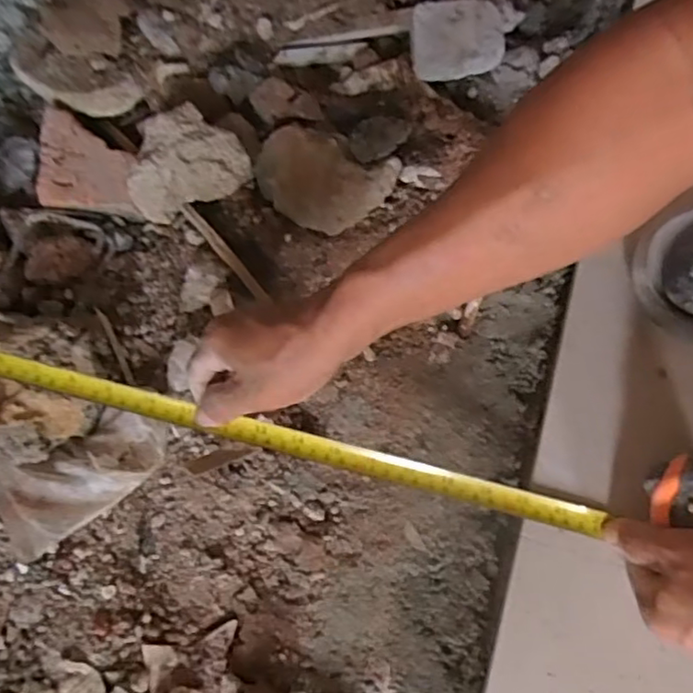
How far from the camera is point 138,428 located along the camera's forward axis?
1.408 ft

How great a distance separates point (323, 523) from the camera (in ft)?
1.444

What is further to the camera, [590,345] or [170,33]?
[170,33]

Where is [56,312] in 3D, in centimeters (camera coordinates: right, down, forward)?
(-22.9, -2.7, 49.1)

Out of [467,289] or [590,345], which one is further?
[590,345]

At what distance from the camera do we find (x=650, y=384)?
0.432 metres

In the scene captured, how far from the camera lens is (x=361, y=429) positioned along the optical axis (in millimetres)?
459

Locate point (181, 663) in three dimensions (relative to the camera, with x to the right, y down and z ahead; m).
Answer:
(-0.107, 0.206, 0.404)

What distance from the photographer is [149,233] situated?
1.722 feet

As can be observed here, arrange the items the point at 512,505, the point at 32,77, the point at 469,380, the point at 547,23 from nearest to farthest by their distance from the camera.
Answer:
1. the point at 512,505
2. the point at 469,380
3. the point at 32,77
4. the point at 547,23

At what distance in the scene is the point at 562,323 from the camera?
452mm

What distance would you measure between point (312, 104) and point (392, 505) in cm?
32.6

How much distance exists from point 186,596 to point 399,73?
448 mm

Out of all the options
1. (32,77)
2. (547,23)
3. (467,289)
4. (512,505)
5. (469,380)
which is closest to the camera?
(467,289)

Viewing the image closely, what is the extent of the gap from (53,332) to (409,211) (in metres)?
0.288

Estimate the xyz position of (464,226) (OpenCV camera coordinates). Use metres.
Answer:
(0.058, -0.059, 0.307)

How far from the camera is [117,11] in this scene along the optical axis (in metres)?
0.512

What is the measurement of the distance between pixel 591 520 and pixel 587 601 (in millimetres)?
50

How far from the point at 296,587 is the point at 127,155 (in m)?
0.364

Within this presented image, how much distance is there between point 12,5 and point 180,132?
8.85 inches

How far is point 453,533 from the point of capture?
16.86 inches

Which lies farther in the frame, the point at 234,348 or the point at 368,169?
the point at 368,169

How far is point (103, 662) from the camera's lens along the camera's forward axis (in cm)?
40.4
